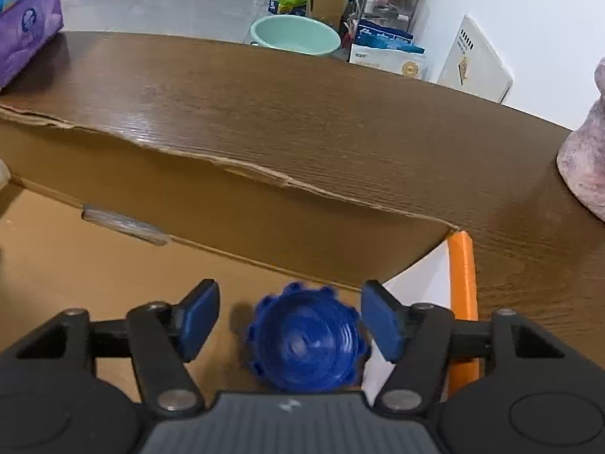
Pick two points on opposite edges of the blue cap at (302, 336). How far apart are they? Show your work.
Physical size ≈ 5.4 cm
Endpoints: (246, 335), (365, 339)
Size in the image = √((365 - 246)² + (339 - 335)²) = 119 px
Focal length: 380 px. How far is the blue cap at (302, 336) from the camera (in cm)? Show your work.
Distance = focal length × physical size / size in the image = 380 × 5.4 / 119 = 17.2 cm
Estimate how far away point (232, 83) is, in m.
0.307
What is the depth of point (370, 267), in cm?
18.2
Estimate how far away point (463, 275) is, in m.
0.132
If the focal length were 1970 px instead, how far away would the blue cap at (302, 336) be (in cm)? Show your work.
Distance = focal length × physical size / size in the image = 1970 × 5.4 / 119 = 89.4 cm
